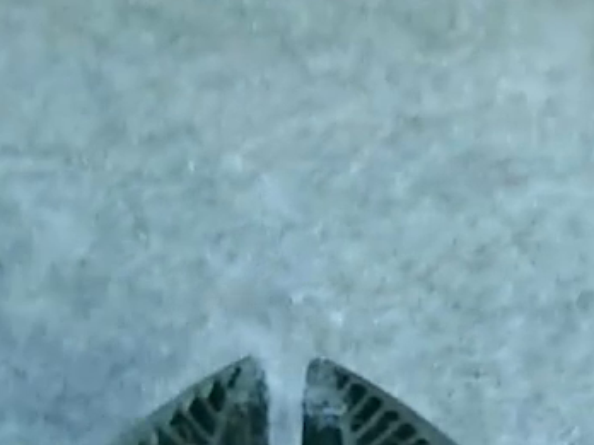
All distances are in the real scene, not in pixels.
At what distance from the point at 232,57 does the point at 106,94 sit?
40mm

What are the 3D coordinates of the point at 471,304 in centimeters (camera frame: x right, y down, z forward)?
(4.7, 2.2, 20.6)

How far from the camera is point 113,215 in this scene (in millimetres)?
216

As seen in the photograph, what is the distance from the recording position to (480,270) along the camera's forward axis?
0.691 ft

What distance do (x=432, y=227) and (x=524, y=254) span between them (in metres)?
0.03

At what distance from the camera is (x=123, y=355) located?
0.20 meters

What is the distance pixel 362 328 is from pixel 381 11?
0.11 meters

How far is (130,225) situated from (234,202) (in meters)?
0.03

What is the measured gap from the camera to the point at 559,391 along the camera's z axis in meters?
0.20

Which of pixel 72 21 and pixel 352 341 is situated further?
pixel 72 21

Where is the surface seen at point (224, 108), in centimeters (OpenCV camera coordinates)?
(-2.2, -3.5, 23.4)

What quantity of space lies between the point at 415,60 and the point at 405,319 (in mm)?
88

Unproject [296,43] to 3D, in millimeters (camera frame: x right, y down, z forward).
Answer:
(0, -57, 246)

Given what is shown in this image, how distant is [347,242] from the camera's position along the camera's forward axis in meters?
0.21

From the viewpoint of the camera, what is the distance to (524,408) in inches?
7.64

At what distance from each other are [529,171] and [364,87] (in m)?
0.06

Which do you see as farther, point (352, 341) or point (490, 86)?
point (490, 86)

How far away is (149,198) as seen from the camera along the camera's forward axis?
0.717 ft

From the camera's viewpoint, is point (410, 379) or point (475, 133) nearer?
point (410, 379)

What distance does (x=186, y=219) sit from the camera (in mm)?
216

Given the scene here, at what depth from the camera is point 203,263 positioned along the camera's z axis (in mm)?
210
